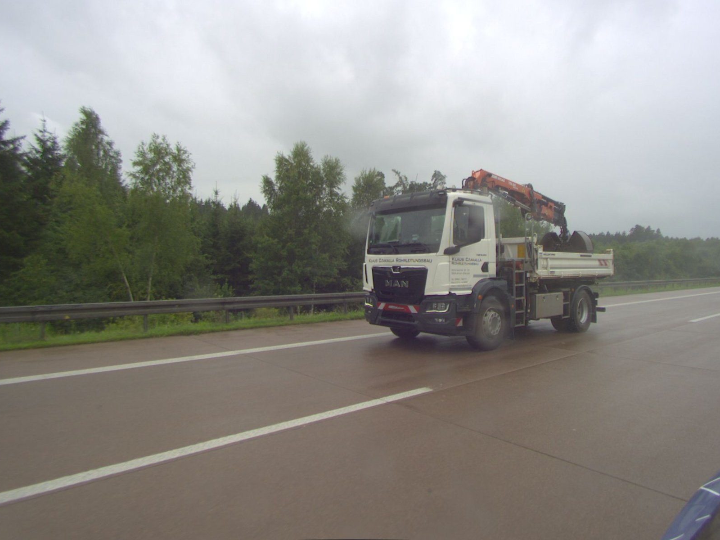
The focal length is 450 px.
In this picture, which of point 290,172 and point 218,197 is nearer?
point 290,172

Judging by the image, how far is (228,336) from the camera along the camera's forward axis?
9.78 metres

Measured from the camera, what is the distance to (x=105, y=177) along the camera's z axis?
36352 mm

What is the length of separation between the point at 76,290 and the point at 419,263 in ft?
72.8

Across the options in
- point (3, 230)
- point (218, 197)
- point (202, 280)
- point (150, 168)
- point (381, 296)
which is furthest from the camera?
point (218, 197)

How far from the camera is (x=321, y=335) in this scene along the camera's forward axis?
976 centimetres

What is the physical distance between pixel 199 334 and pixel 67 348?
257 cm

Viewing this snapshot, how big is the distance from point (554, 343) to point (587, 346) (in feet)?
1.87

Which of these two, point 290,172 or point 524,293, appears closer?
point 524,293

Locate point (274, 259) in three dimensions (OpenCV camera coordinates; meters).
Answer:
(-5.70, -0.69, 29.64)

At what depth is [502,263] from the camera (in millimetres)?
8653

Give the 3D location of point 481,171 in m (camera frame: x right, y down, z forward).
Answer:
(2.74, -2.14, 10.09)

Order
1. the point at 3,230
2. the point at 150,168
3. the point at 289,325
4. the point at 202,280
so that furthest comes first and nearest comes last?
the point at 202,280 → the point at 150,168 → the point at 3,230 → the point at 289,325

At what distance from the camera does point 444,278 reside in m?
8.05

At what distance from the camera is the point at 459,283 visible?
26.0 ft

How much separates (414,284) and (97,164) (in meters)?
37.7

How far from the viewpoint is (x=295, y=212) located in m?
31.0

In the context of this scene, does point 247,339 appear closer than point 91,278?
Yes

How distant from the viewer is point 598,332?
1057 cm

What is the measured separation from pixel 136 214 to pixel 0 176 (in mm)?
6269

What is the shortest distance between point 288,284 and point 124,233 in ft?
31.7

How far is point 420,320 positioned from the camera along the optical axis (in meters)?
8.43

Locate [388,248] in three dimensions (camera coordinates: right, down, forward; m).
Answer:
(0.57, -0.42, 8.97)
